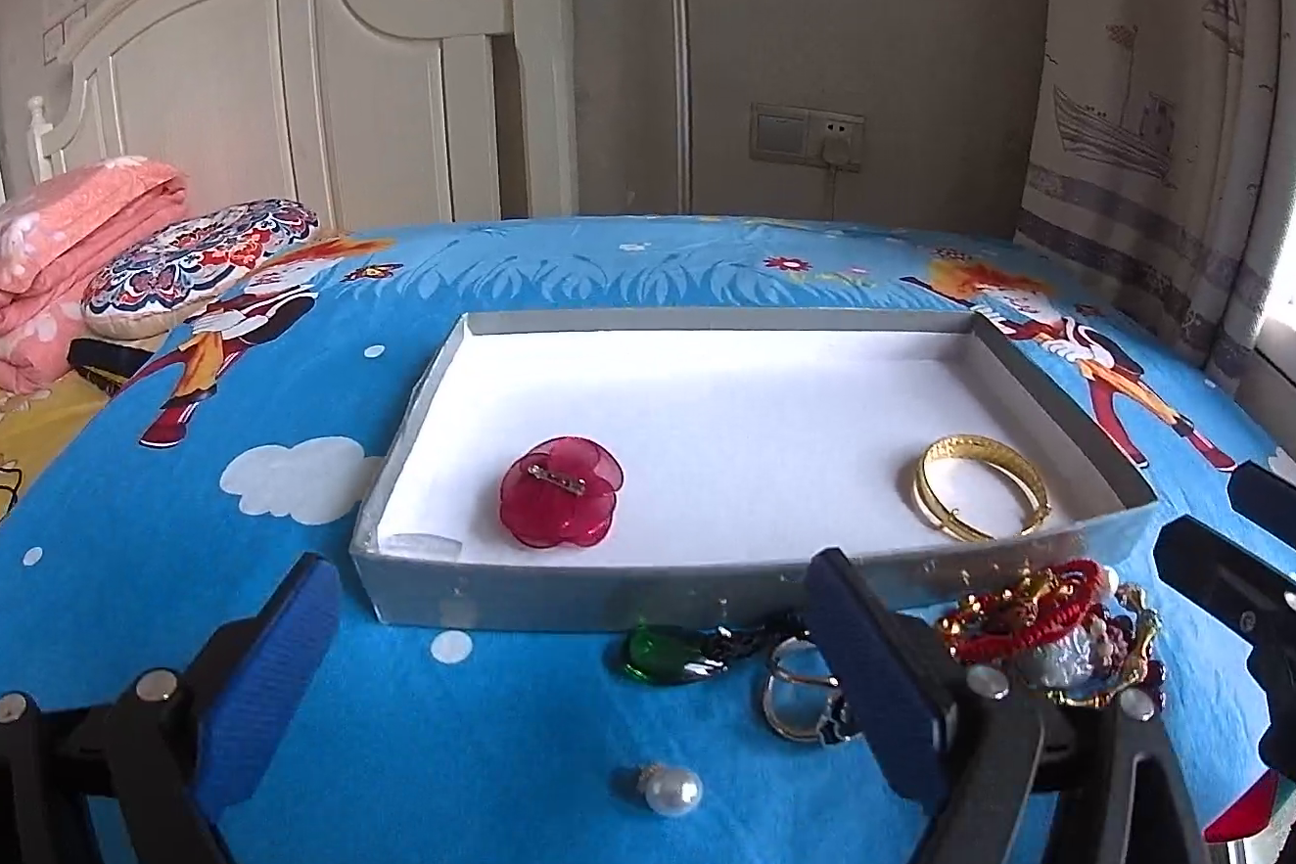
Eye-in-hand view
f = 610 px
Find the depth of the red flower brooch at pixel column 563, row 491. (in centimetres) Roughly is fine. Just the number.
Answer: 20
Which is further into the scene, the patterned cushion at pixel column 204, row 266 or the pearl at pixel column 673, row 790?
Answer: patterned cushion
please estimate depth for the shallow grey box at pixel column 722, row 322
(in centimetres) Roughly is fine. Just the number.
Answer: 31
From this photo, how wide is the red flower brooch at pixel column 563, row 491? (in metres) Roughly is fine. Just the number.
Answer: 0.04
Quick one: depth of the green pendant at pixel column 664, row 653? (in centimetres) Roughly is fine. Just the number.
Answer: 16
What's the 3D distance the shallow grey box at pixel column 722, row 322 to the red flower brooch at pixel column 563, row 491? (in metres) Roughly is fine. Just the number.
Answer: 0.15
